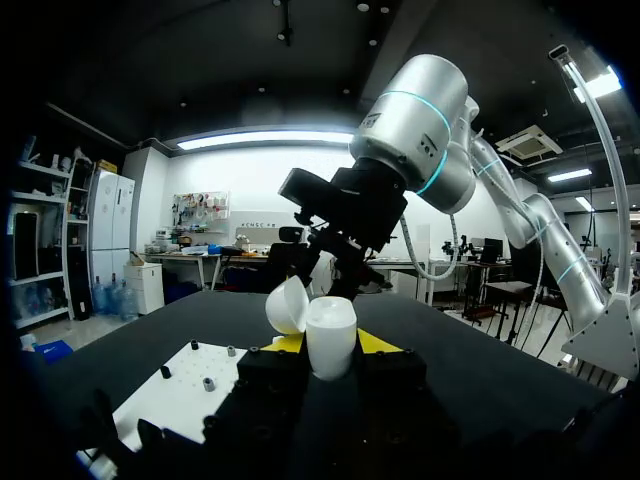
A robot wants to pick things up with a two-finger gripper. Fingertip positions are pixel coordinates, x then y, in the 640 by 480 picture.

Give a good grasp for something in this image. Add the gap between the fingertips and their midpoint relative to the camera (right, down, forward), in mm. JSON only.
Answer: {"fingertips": [[198, 380], [223, 393]], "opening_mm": 36, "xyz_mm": [-128, 139, 156]}

